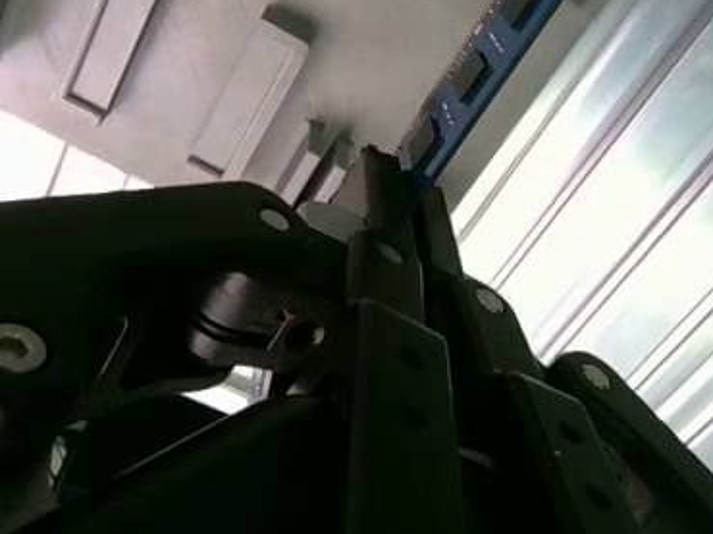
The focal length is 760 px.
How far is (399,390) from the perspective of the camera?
0.087m

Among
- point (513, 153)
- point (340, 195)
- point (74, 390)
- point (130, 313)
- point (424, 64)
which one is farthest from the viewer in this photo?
point (513, 153)

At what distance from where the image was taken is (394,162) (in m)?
0.160

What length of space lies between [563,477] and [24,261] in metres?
0.064

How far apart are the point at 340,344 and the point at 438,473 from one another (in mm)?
24

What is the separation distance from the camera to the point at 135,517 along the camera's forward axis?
0.065 meters

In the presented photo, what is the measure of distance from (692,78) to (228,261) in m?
0.208

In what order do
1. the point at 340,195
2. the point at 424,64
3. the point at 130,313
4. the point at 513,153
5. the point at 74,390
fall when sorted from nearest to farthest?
1. the point at 74,390
2. the point at 130,313
3. the point at 340,195
4. the point at 424,64
5. the point at 513,153

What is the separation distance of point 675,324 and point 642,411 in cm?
20.4

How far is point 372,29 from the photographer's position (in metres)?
0.240

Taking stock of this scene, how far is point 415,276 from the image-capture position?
121mm

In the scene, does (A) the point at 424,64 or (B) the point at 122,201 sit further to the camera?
(A) the point at 424,64

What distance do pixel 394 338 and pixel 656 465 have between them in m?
0.044

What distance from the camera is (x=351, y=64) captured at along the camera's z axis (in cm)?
24.5

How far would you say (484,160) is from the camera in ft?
0.863

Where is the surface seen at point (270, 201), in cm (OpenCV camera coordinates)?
(-1.3, -1.0, 11.7)

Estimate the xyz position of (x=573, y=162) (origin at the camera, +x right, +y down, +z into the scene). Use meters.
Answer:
(0.076, -0.037, 0.269)

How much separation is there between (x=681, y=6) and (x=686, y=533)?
0.192 metres

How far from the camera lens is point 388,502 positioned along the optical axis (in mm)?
71

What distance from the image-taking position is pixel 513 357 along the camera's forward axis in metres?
0.116

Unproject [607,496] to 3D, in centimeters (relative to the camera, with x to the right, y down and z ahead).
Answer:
(2.8, 2.6, 8.7)

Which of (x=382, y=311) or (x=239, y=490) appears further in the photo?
(x=382, y=311)

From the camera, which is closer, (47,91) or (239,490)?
(239,490)
